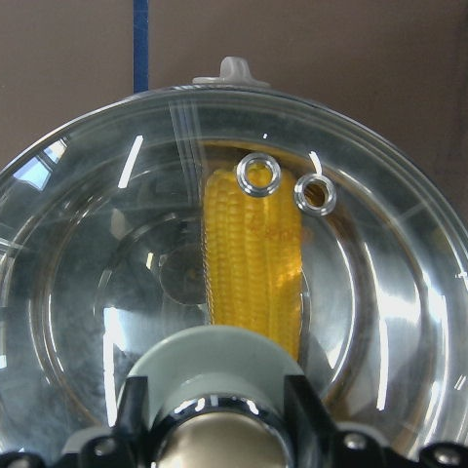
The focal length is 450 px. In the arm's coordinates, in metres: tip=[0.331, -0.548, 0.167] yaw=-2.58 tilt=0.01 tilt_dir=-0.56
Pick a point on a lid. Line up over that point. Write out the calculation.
Lid: at (69, 268)
Spot straight below the gripper: (215, 400)
Error right in the image ≈ -0.074 m
Error up in the image ≈ 0.032 m
Image right, in the arm's axes = (cos(yaw), sin(yaw)) = (cos(-2.58), sin(-2.58)) = (-0.846, -0.533)
Image up, in the arm's axes = (-sin(yaw), cos(yaw)) = (0.533, -0.846)
Move = error right × image right + error up × image up = -0.074 × (-0.846, -0.533) + 0.032 × (0.533, -0.846) = (0.080, 0.012) m
Target = tip + move = (0.331, -0.548) + (0.080, 0.012) = (0.411, -0.536) m
Length of the move = √(0.080² + 0.012²) = 0.081 m
Lined up before moving (within 0.02 m)? 0.081 ≥ 0.02, so no
